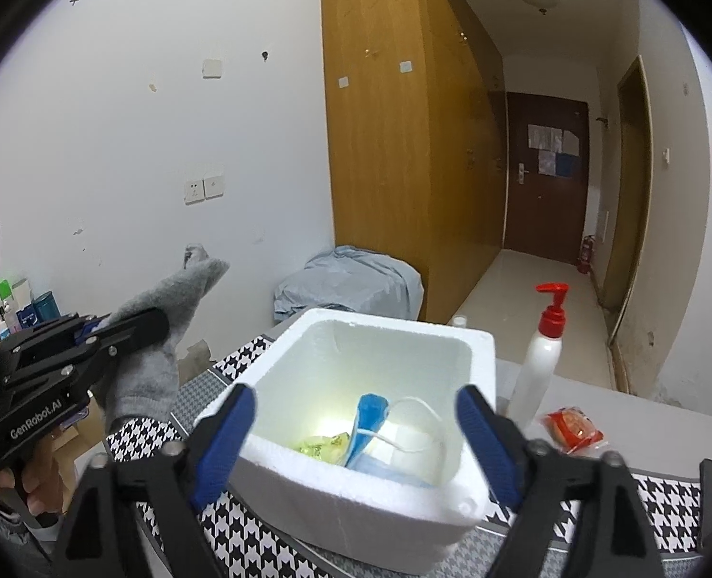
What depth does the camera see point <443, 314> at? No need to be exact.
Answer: 6 ft
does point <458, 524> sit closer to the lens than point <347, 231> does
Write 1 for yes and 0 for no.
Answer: 1
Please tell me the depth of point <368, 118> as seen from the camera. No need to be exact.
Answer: 4 ft
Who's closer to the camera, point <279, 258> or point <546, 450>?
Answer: point <546, 450>
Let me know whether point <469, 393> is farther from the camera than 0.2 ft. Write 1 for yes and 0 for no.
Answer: 1
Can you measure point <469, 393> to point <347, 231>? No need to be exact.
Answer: 5 ft
